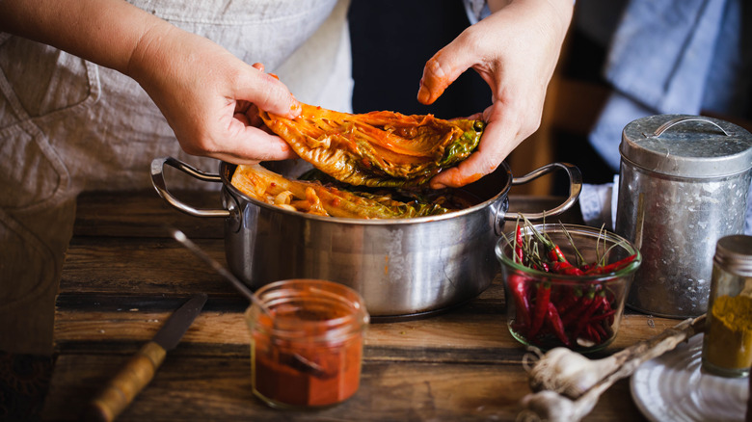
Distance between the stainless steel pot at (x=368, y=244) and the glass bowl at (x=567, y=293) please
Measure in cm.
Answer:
Just about 16.1 centimetres.
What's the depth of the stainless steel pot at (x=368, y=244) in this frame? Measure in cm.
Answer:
I'd estimate 82.6 centimetres.
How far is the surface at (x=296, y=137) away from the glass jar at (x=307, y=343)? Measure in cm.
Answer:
It's about 25.1 centimetres.
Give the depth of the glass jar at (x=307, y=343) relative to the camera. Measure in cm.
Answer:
The depth is 73.6 centimetres.
